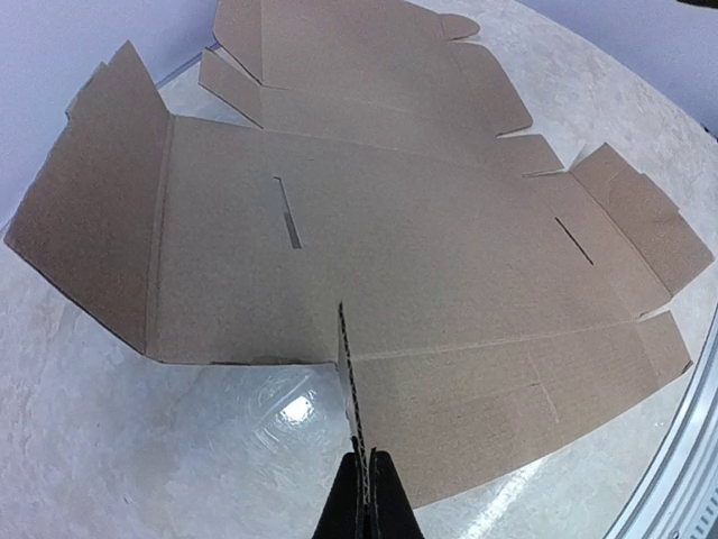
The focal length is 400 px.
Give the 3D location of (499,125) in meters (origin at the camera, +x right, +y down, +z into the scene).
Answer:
(0.143, -0.149, 0.371)

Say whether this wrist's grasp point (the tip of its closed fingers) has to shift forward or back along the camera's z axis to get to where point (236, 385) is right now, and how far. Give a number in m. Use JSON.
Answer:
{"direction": "forward", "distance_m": 0.210}

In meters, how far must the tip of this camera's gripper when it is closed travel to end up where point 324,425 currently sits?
0.212

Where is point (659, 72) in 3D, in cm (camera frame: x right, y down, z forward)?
(49.1, -32.5, 46.3)

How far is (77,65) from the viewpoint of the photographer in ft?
1.169

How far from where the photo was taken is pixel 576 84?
0.441 metres

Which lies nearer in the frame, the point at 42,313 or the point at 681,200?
the point at 42,313

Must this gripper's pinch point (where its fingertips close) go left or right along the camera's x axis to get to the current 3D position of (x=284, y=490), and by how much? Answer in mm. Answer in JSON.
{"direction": "left", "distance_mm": 60}

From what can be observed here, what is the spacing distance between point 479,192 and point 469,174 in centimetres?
2.1

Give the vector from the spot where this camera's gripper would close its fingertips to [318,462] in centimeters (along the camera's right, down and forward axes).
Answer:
(-3.4, 9.7, 18.7)

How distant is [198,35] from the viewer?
46.8cm

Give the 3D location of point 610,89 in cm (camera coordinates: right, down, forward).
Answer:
(35.3, -25.5, 44.1)

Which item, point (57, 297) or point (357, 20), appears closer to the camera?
point (57, 297)

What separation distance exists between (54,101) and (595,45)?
781 millimetres

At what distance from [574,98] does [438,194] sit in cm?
31.3

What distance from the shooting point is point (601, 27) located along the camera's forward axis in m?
0.485

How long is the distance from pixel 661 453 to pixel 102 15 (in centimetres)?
76.2

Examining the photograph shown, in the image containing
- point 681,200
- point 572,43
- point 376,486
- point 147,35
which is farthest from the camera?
point 572,43

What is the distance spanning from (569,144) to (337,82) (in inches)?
10.63

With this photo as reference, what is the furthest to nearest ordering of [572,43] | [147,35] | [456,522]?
[572,43] → [147,35] → [456,522]

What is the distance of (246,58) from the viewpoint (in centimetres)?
29.9

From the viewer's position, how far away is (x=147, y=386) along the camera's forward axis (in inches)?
11.93

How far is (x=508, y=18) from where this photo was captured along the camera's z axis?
0.499 meters

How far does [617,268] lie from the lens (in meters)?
0.280

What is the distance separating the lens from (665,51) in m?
0.433

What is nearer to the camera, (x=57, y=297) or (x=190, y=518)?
(x=190, y=518)

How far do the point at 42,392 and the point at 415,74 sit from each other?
0.502 metres
